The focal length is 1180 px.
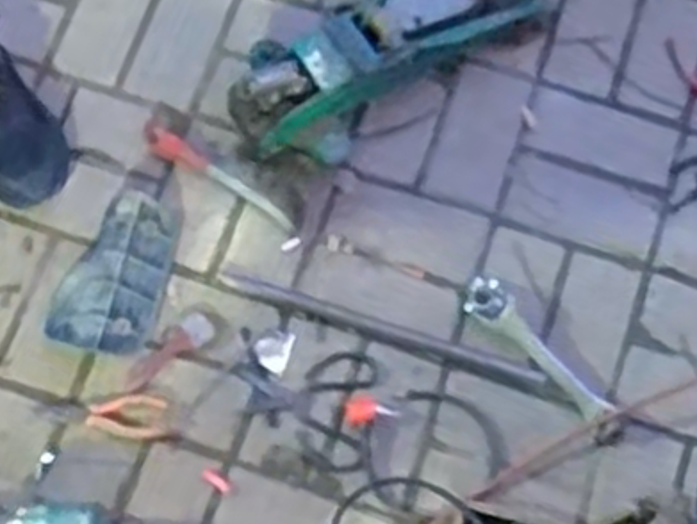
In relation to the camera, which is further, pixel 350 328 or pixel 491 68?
pixel 491 68

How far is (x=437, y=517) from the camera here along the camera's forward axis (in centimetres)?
127.7

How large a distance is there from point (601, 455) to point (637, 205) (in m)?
0.31

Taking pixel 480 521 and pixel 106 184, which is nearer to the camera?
pixel 480 521

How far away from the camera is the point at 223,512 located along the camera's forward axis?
4.157 ft

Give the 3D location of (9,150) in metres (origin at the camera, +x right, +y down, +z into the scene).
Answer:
(-0.389, -0.127, 1.353)

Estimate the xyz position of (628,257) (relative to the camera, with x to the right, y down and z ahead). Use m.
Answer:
(0.330, -0.004, 1.411)

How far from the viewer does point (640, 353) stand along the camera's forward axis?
53.93 inches

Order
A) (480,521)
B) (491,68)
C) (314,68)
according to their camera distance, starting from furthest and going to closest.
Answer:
(491,68) > (314,68) > (480,521)

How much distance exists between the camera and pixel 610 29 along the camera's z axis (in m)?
1.52

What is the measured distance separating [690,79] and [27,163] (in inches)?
32.14

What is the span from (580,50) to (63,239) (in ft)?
2.23

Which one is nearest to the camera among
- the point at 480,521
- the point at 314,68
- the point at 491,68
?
the point at 480,521

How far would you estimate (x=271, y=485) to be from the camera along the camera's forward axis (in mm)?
1277

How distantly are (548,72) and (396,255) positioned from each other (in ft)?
1.02

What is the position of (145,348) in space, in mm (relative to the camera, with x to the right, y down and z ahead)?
(-233, 99, 1335)

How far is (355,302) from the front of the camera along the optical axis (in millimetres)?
1375

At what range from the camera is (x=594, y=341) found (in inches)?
54.03

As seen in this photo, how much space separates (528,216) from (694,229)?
20.1cm

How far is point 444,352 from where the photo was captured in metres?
1.35

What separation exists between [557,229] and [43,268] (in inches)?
23.89

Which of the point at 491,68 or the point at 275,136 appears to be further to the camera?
the point at 491,68

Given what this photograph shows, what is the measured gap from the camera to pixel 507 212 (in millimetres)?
1417
